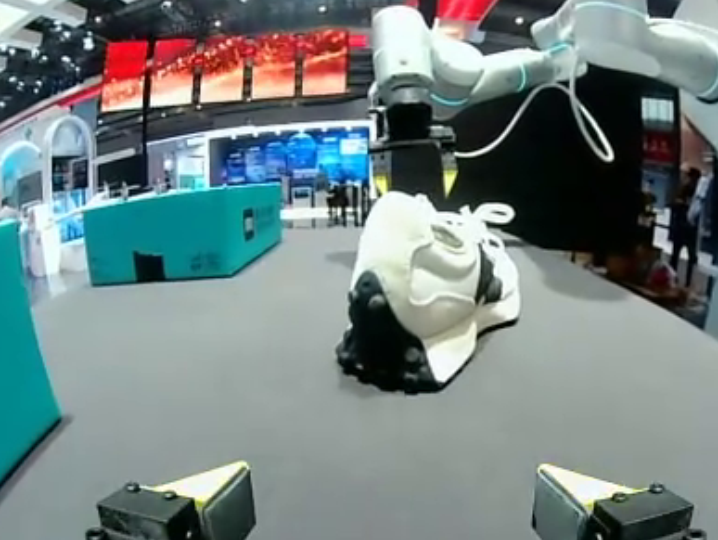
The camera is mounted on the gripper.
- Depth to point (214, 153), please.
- Around 252.8 inches.
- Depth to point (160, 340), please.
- Around 14.0 inches.
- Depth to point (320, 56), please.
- Around 242.8 inches.
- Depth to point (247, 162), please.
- Around 254.6 inches.
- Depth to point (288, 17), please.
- Around 229.8 inches.
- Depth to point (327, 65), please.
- Around 244.7 inches.
